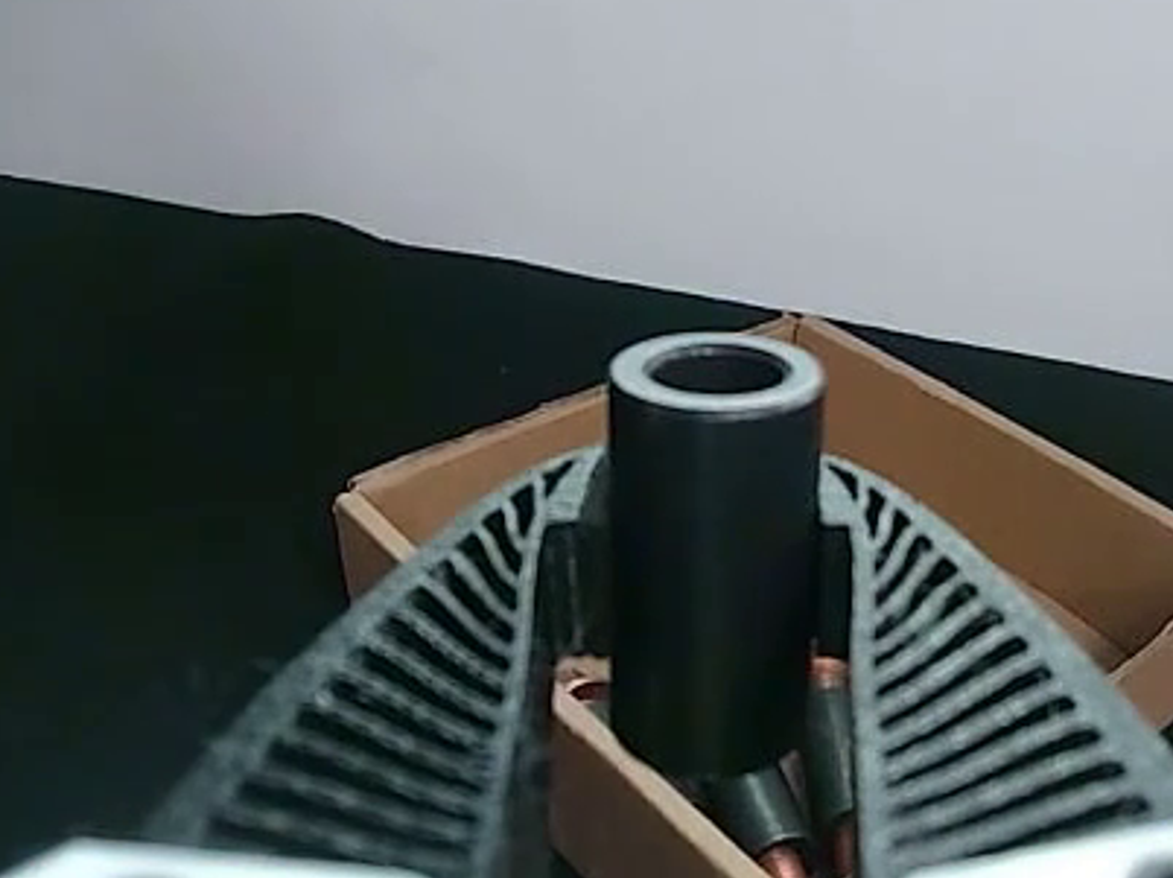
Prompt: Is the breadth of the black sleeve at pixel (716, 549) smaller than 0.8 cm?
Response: Nope.

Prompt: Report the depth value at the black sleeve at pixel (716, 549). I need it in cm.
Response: 11.4 cm.

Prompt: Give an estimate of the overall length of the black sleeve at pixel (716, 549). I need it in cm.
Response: 4.1 cm.

